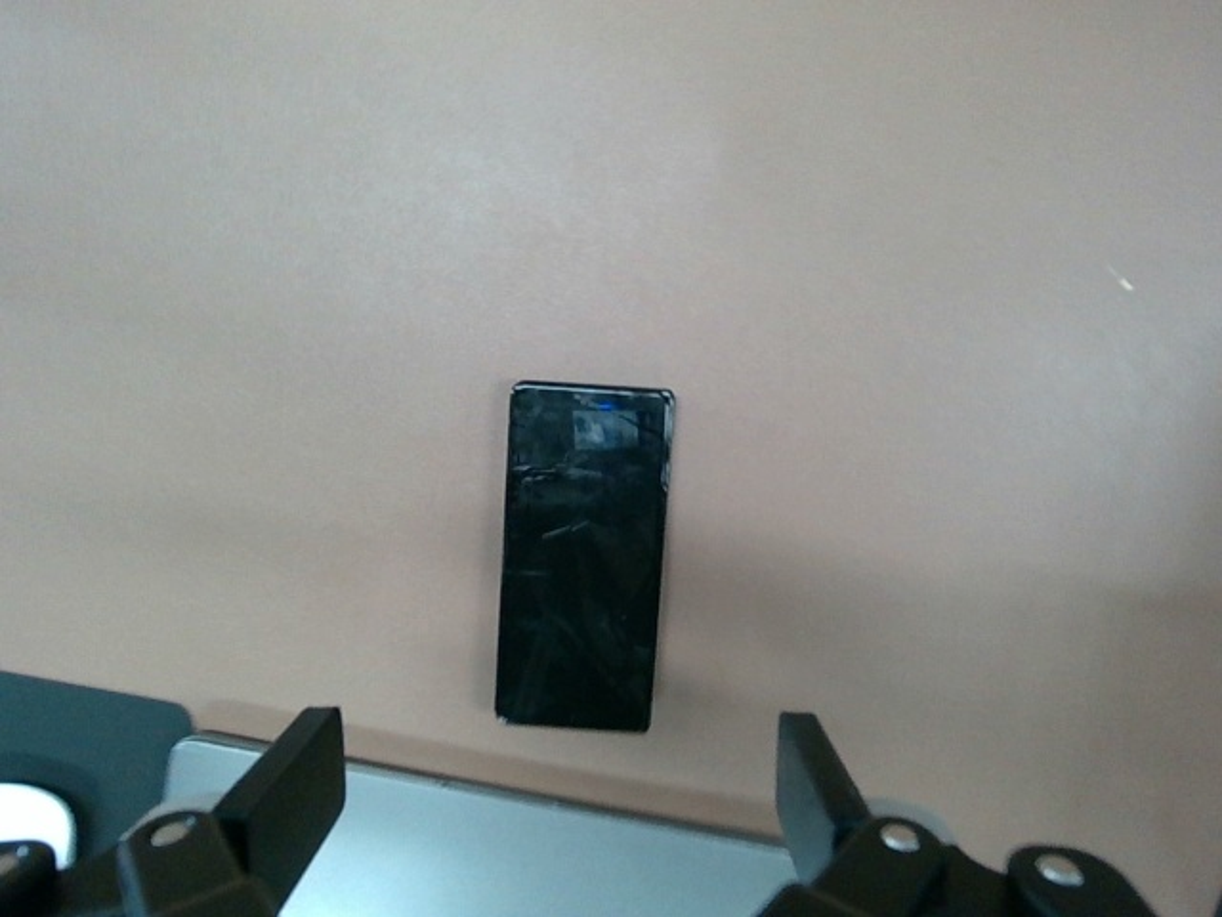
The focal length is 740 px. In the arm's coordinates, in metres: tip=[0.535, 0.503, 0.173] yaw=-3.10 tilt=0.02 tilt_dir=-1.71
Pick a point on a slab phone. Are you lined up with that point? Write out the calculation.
Slab phone: at (585, 554)
Spot straight below the gripper: (586, 561)
Offset right in the image ≈ -0.001 m
Offset up in the image ≈ 0.003 m
Image right, in the arm's axes = (cos(yaw), sin(yaw)) = (cos(-3.10), sin(-3.10)) = (-0.999, -0.042)
Image up, in the arm's axes = (-sin(yaw), cos(yaw)) = (0.042, -0.999)
Move = offset right · image right + offset up · image up = -0.001 · (-0.999, -0.042) + 0.003 · (0.042, -0.999) = (0.001, -0.003) m
Goal = tip + move = (0.535, 0.503) + (0.001, -0.003) = (0.536, 0.500) m
Distance to move = √(0.001² + (-0.003)²) = 0.003 m
Lined up (within 0.02 m)? 0.003 < 0.02, so yes
